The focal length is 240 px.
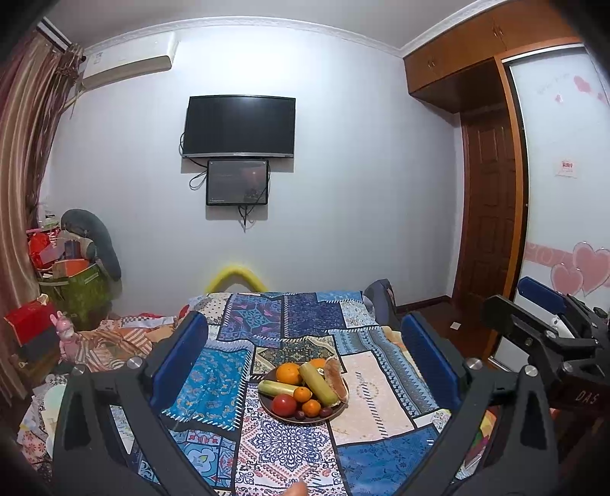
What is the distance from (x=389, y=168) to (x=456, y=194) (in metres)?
0.892

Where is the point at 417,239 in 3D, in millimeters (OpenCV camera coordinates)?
(989, -62, 1908)

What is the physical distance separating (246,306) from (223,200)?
810 mm

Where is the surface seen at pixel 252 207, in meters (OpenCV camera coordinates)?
(-0.345, -0.253, 1.496)

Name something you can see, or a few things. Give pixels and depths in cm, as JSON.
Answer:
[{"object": "patchwork blanket", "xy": [214, 382], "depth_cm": 43.2}, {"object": "dark plate", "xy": [292, 417], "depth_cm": 36.4}, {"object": "large orange", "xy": [289, 373], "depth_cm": 45.5}, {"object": "small dark grapes", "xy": [326, 412], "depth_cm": 36.9}, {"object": "green-yellow banana", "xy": [276, 388], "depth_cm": 41.6}, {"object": "cut grapefruit wedge", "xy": [337, 380], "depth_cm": 42.4}]

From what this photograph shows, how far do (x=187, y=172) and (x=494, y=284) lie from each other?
259.7 cm

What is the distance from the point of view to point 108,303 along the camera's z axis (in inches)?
49.25

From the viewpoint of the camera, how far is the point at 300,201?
157.3 centimetres

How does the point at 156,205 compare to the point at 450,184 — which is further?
the point at 450,184

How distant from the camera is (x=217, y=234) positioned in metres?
1.463

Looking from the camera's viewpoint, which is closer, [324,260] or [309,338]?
[309,338]

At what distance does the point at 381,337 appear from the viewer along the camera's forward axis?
0.691m

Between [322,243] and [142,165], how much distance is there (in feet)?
4.588

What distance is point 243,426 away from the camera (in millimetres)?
336

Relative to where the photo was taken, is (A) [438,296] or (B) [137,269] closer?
(B) [137,269]

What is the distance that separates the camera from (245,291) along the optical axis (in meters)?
1.560

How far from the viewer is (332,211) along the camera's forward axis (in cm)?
164.8

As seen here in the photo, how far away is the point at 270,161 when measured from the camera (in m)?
1.471
